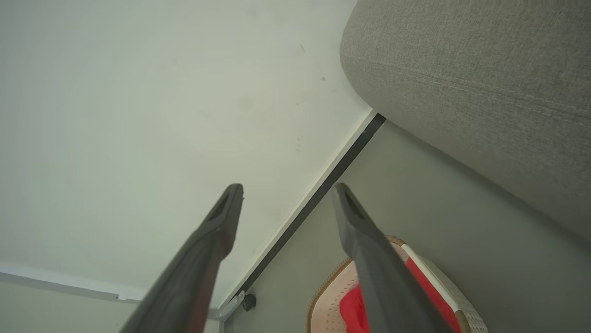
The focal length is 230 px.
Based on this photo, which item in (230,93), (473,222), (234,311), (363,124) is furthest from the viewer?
(234,311)

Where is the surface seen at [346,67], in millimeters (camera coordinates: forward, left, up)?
(430, -94, 222)

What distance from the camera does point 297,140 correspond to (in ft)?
2.23

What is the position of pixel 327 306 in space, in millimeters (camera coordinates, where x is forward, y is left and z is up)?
(508, -69, -284)

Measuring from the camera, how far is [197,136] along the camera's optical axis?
615mm

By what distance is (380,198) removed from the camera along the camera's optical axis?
62.1 centimetres

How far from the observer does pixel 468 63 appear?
19.1cm

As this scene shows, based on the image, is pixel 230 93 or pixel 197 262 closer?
pixel 197 262

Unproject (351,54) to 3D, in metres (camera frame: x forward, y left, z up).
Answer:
(0.386, -0.094, 0.222)

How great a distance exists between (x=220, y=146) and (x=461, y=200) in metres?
0.60

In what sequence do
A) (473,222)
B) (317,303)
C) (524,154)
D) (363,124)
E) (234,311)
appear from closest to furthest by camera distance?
1. (524,154)
2. (473,222)
3. (317,303)
4. (363,124)
5. (234,311)

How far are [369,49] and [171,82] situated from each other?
0.46 meters

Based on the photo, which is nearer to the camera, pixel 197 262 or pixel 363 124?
pixel 197 262

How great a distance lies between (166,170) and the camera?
0.65 meters

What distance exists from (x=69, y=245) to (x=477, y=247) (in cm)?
115.9

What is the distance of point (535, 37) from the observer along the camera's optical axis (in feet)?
0.47

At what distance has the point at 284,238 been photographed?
35.57 inches

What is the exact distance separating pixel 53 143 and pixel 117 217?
26.9 cm

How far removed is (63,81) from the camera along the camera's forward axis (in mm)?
481

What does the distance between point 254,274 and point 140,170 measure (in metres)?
0.62

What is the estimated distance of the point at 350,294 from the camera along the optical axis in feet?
1.60

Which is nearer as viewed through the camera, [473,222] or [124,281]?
[473,222]

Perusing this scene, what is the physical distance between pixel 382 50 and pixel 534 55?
0.19m
